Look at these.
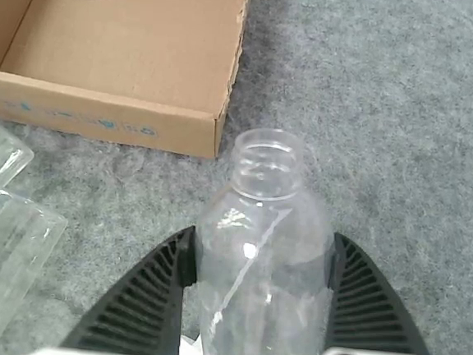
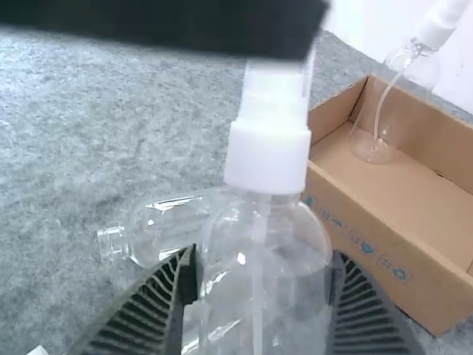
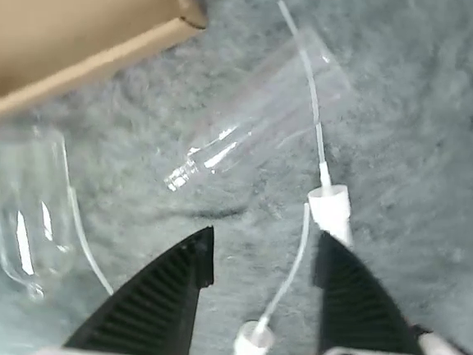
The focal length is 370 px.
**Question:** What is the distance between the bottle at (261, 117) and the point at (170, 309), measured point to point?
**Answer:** roughly 152 mm

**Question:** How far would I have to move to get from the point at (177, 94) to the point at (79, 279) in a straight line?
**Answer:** roughly 153 mm

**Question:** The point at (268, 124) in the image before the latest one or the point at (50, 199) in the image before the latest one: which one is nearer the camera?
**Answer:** the point at (268, 124) in the image before the latest one

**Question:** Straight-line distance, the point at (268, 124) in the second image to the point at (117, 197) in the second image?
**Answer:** roughly 219 mm

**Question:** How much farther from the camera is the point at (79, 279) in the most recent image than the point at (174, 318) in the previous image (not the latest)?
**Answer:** 166 mm

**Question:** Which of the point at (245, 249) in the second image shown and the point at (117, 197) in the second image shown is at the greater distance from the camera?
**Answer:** the point at (117, 197) in the second image shown

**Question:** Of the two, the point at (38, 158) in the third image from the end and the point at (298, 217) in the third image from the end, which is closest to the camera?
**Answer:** the point at (298, 217) in the third image from the end

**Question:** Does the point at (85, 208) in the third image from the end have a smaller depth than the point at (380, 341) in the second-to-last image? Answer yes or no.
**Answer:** no

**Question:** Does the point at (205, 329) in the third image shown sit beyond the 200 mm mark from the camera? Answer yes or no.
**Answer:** yes

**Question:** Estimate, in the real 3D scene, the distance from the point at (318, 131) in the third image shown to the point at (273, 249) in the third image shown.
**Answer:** roughly 85 mm

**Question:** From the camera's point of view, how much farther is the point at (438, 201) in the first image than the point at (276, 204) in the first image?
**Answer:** roughly 108 mm

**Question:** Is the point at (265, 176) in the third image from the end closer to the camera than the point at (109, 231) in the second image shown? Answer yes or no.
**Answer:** yes

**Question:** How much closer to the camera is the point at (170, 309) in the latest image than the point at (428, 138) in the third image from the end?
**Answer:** 154 mm

